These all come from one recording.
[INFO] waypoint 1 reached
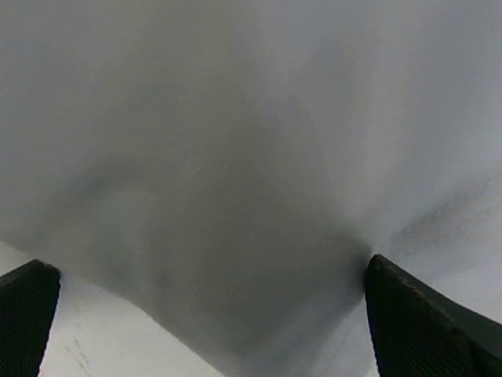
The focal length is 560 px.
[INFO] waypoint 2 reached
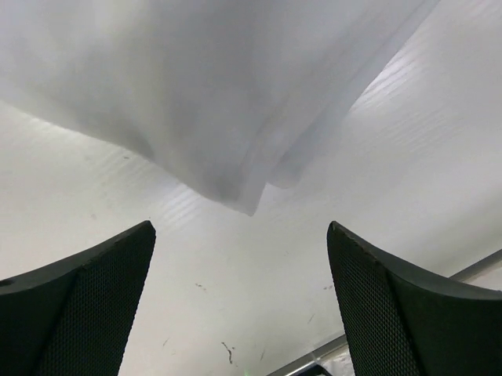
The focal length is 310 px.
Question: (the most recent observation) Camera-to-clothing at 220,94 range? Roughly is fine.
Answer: 172 mm

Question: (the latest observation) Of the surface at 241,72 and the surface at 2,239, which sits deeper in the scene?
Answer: the surface at 2,239

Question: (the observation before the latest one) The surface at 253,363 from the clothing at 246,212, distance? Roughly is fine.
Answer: 62 mm

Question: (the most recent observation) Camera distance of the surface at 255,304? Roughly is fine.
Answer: 281 mm

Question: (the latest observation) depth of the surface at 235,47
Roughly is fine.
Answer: 160 mm

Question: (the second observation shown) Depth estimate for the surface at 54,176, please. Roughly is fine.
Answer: 187 mm

